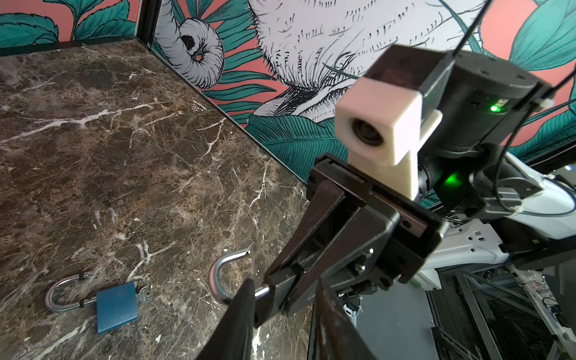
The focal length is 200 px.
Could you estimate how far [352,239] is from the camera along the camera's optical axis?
125 mm

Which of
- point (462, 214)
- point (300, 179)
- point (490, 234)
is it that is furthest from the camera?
point (300, 179)

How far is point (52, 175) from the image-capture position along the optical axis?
0.29 metres

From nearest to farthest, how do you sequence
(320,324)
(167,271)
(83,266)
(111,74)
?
(320,324) < (83,266) < (167,271) < (111,74)

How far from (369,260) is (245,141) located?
20.03 inches

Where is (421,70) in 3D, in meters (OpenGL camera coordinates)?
(0.060, 0.041, -0.087)

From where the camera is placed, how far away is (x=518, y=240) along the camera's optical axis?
0.31m

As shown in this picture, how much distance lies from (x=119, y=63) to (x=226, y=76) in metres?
0.26

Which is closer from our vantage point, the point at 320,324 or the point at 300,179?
the point at 320,324

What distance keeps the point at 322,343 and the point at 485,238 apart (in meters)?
0.43

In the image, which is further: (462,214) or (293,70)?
(293,70)

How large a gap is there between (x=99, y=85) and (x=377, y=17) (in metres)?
0.60

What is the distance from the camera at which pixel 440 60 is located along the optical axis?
0.283ft

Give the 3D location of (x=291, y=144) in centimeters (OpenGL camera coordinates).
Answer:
(3.2, 9.1, -68.1)

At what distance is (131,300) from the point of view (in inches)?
10.45

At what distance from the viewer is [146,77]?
494 millimetres

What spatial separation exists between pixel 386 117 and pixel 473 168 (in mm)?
162

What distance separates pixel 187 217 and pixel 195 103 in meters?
0.31

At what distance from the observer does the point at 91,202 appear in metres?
0.30

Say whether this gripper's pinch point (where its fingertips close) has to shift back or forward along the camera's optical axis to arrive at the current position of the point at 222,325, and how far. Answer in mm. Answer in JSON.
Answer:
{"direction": "back", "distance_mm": 28}

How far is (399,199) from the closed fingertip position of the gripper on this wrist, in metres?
0.10

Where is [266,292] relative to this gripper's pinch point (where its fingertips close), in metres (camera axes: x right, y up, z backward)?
(-0.008, -0.010, -0.015)

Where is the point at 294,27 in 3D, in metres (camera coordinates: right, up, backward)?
(0.030, 0.338, -0.500)

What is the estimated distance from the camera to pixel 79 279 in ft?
0.83

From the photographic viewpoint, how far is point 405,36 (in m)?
0.45

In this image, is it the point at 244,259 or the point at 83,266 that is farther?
the point at 244,259

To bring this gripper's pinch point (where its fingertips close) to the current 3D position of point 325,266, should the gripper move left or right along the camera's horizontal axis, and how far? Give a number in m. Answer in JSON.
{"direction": "right", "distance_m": 0.027}
